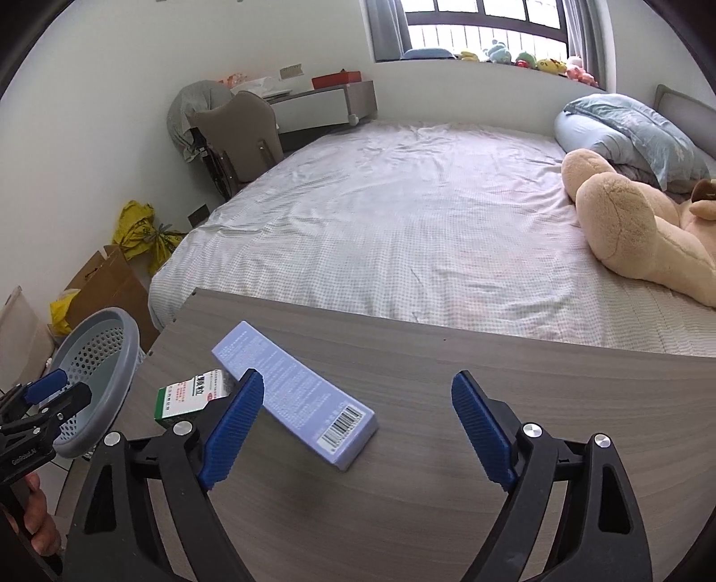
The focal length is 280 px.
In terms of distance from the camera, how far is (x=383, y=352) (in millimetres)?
232

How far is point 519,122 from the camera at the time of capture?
1100 millimetres

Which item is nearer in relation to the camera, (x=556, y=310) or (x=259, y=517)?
(x=259, y=517)

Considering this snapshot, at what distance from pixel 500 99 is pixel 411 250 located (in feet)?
4.461

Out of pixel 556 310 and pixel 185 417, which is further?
pixel 556 310

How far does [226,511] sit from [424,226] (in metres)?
0.535

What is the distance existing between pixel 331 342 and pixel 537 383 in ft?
0.606

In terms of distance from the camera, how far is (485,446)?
7.6 cm

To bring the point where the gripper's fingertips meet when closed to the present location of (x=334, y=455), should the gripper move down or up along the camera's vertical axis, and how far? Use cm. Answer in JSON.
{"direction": "down", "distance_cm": 5.8}

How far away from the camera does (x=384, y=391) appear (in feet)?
0.677

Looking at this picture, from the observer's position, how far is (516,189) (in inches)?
23.97

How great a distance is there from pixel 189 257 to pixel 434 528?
70.5 centimetres

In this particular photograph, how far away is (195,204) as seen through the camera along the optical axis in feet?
4.759

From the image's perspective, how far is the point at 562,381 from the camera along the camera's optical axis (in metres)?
0.176

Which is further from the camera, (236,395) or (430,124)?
(430,124)

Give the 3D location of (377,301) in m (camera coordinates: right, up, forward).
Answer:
(0.028, -0.003, 0.402)

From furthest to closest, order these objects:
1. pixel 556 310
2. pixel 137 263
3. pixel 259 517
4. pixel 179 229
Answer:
pixel 179 229 > pixel 137 263 > pixel 556 310 > pixel 259 517

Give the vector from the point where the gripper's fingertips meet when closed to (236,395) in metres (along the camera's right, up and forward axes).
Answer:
(-0.046, 0.001, -0.040)

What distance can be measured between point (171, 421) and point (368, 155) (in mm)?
972

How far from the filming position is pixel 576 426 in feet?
0.480

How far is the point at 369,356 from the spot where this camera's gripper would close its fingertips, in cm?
10.3

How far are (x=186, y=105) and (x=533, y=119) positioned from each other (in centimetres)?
186.4

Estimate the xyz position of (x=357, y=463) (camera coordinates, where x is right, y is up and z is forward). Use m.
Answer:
(-0.001, -0.115, 0.169)

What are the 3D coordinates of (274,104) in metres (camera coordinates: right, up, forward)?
(-0.426, 0.994, 1.096)

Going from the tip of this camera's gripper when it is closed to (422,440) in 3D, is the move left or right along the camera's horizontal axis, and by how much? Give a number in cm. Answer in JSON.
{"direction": "right", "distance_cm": 4.4}

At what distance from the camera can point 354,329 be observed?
0.832 feet

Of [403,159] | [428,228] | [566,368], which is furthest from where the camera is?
[403,159]
